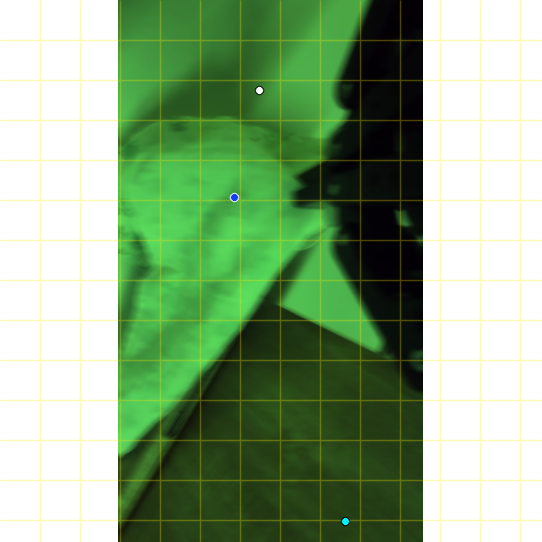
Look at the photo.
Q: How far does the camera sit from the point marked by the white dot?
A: 29.9 centimeters
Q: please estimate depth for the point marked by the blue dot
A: 17.5 centimeters
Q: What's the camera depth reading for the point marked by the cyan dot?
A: 19.5 centimeters
